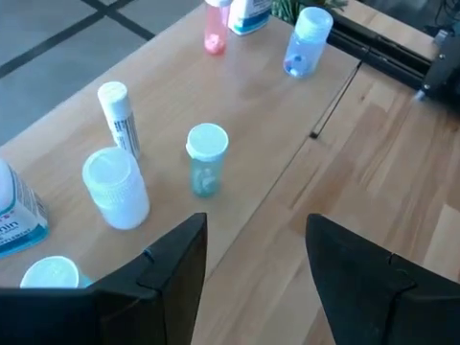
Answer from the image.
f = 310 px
Prompt: If someone who confuses left with right were asked to point at the object on the left here, which would they point at, the green-tinted bottle near column 206, row 160 or the slim white tube?
Response: the green-tinted bottle

Prompt: Going left to right through the image, is the slim white tube the first of the slim white tube and the green-tinted bottle near column 206, row 160 you would count?
Response: yes

Prompt: Pulling the white-capped bottle near column 115, row 188 to centre it in the picture: is the leading edge its right or left side?
Response: right

Prompt: To move the white-capped bottle near column 115, row 188 closer to the middle of the picture, which way would it have to go, left or right?
Response: right

